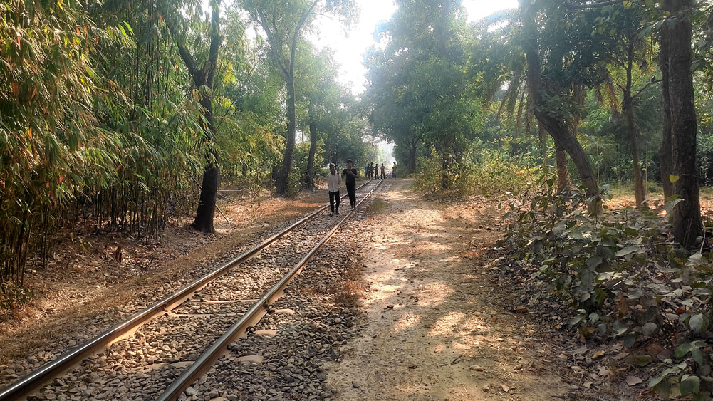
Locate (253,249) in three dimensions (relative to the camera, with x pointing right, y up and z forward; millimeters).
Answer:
(-2121, -1017, 8438)

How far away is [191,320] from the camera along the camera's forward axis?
506 centimetres

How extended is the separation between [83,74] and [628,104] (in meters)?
13.4

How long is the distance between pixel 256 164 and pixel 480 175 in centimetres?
1221

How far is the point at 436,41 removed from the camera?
69.8 feet

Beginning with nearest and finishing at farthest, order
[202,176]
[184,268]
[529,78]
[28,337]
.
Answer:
[28,337]
[184,268]
[529,78]
[202,176]

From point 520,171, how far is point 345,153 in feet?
110

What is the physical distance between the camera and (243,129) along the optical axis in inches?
655

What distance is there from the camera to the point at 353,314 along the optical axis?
210 inches

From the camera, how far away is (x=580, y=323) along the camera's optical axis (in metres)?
4.32

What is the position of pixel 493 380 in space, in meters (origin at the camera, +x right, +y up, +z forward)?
(1.21, -1.59, 3.59)

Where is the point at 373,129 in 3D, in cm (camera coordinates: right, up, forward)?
(168, 692, 4000)

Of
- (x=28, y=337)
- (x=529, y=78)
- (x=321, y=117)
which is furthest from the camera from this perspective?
(x=321, y=117)

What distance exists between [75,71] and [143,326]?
2999 millimetres

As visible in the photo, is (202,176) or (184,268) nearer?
(184,268)

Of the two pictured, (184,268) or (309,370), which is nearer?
(309,370)

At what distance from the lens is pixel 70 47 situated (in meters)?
4.48

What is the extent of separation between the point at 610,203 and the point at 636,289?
12267 millimetres

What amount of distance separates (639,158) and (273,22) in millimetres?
19020

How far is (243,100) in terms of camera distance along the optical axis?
23.8m

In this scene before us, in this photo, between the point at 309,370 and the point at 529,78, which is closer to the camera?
the point at 309,370

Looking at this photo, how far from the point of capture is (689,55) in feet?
17.6

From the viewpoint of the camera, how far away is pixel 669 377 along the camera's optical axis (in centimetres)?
312
